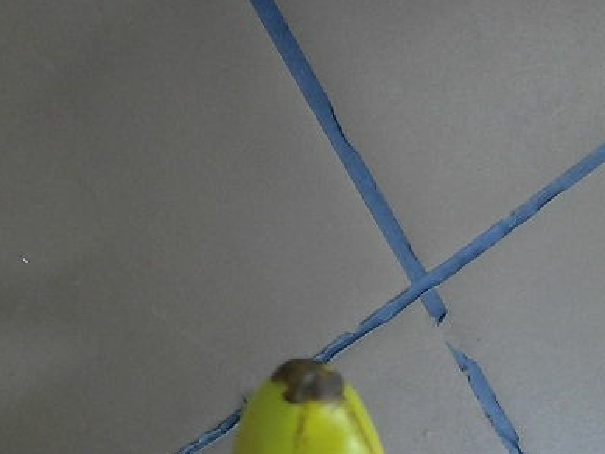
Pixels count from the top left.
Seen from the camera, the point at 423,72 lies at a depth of 14.3 inches.
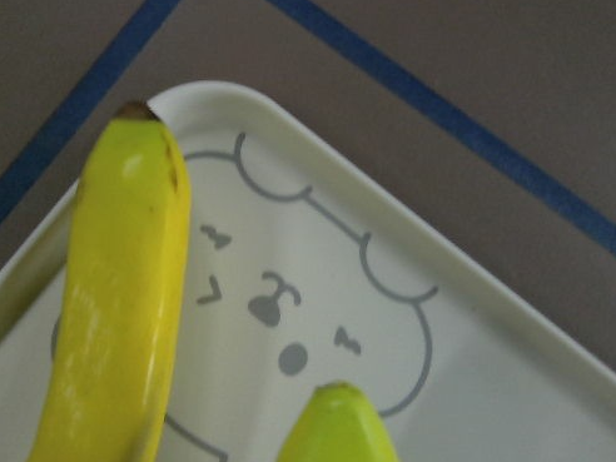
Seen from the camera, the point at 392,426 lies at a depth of 7.7 inches.
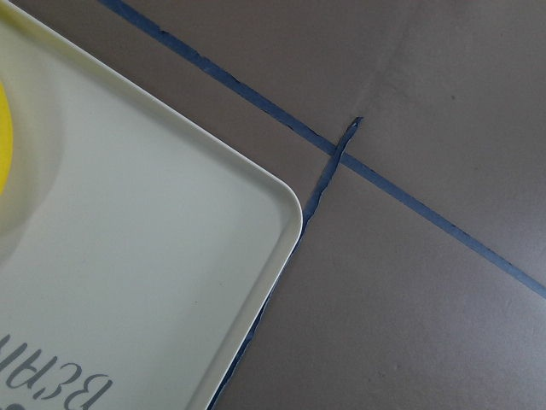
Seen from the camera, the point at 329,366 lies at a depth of 13.1 inches.
